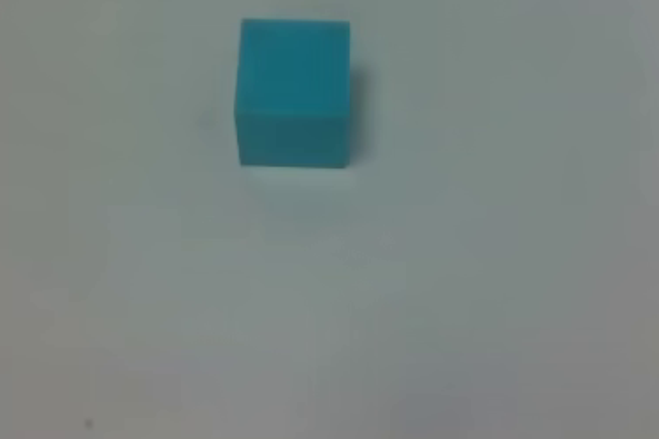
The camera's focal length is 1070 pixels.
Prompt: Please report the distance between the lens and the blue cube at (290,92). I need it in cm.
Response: about 37.5 cm

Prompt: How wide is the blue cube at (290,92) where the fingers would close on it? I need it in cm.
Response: about 4.0 cm

